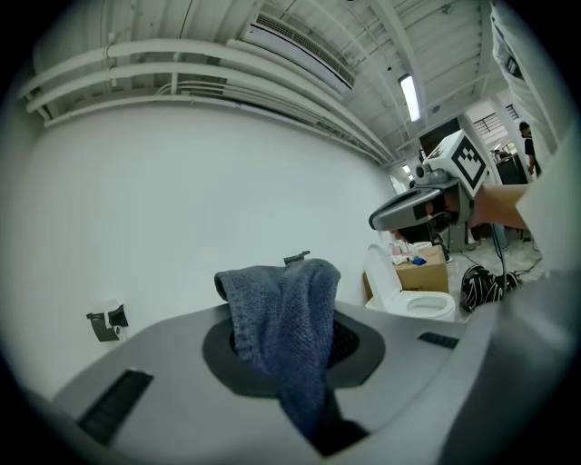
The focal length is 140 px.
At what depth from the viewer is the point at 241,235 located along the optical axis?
30.38 inches

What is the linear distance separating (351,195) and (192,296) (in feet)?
6.158

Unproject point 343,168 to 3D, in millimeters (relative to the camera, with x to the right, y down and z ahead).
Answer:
(771, -876, 1800)

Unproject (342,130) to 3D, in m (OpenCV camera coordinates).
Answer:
(0.806, -1.514, 1.751)

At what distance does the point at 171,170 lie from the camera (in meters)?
0.614

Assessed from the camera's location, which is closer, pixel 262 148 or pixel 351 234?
pixel 262 148

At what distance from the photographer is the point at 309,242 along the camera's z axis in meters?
1.039

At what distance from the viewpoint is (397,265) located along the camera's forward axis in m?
1.139

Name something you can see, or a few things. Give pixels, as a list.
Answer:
- cloth (286, 331)

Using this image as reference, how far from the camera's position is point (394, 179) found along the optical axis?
406.2 centimetres

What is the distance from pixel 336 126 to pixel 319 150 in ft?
1.894

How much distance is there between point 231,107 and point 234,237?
1.251 metres

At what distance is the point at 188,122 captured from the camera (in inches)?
28.53

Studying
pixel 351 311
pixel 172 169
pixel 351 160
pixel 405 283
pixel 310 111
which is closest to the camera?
pixel 351 311

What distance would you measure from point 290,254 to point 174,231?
70.1 cm

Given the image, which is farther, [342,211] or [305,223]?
[342,211]

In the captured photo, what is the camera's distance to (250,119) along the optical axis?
3.522ft

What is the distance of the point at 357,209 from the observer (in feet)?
5.439
